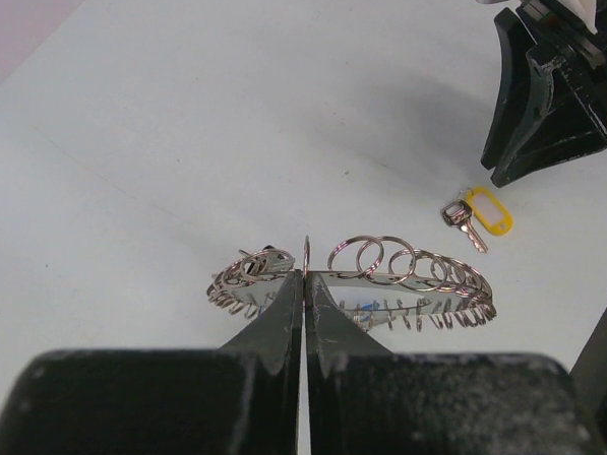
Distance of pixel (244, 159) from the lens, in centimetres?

about 41.8 centimetres

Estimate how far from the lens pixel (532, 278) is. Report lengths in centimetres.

about 33.1 centimetres

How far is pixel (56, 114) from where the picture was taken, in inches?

about 19.1 inches

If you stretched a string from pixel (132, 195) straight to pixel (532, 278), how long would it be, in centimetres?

about 39.6 centimetres

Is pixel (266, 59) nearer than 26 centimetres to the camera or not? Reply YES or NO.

NO

